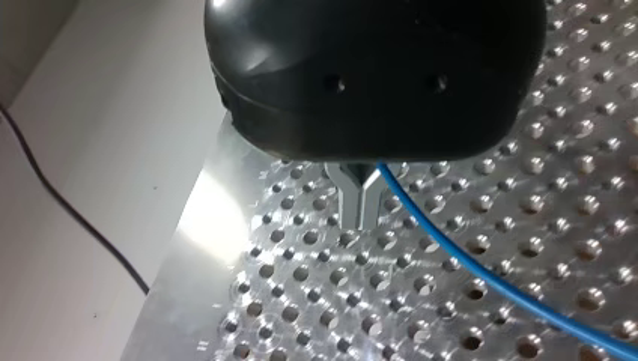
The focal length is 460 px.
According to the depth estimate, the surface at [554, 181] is 7.6 inches from the camera.
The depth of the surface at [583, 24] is 9.2 inches.
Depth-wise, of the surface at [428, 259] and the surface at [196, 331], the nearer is the surface at [428, 259].
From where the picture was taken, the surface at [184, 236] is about 10.4 inches away.
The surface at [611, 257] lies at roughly 6.7 inches from the camera.
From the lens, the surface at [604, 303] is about 6.4 inches away.
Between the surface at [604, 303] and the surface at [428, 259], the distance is 2.6 inches.
